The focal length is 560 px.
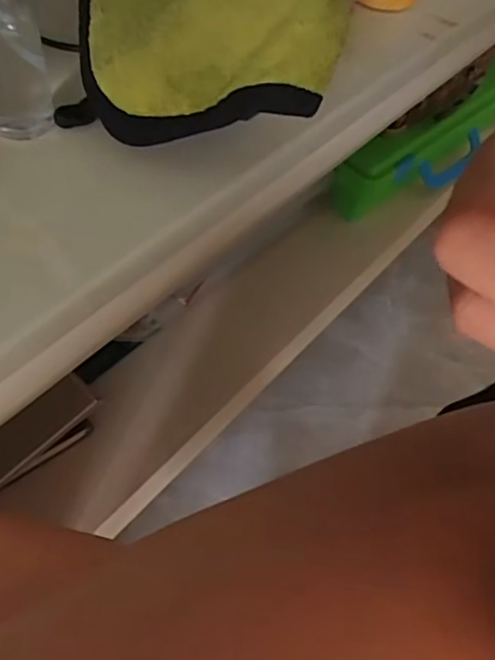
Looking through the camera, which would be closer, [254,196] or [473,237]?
[473,237]

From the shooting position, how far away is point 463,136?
77.7cm

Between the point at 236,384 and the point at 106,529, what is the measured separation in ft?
1.19

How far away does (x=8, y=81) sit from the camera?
260mm

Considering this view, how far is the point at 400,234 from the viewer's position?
77.2 cm

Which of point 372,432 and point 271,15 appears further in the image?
point 372,432

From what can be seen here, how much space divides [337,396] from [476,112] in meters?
0.43

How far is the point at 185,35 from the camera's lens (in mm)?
228

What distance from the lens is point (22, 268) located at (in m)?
0.23

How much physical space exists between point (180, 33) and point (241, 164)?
0.236ft

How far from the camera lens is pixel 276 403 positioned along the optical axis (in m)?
0.73

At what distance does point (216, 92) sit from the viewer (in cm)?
24.2

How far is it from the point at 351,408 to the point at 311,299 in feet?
0.56

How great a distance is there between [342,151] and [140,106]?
5.74 inches

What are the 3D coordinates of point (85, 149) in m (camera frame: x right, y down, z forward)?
(-0.082, -0.092, 0.273)

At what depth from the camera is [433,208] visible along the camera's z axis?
760 millimetres

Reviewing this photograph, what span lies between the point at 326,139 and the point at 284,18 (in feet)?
0.35

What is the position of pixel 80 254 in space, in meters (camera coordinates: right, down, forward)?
(-0.074, -0.034, 0.241)

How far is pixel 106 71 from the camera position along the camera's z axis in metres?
0.25

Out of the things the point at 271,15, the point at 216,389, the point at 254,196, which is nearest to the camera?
the point at 271,15

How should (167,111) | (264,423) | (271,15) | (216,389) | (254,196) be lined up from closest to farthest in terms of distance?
(271,15)
(167,111)
(254,196)
(264,423)
(216,389)

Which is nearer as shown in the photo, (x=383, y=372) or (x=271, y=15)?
(x=271, y=15)

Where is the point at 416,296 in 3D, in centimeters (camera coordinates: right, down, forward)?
(24.9, -5.1, 84.6)
